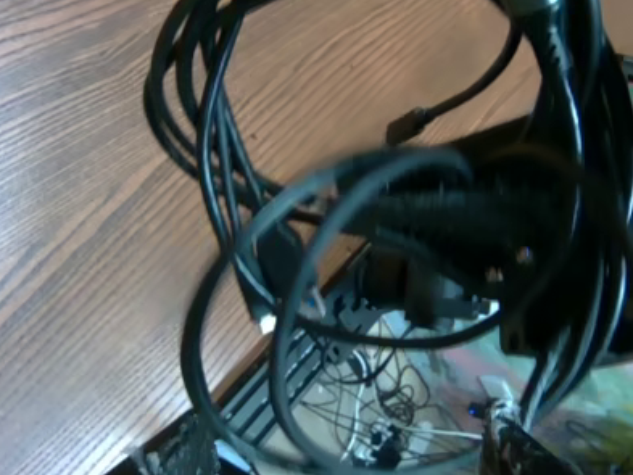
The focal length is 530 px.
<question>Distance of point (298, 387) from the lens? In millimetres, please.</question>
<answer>524</answer>
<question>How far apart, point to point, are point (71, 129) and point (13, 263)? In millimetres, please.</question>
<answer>110</answer>
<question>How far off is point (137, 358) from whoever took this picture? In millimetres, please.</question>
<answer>447</answer>
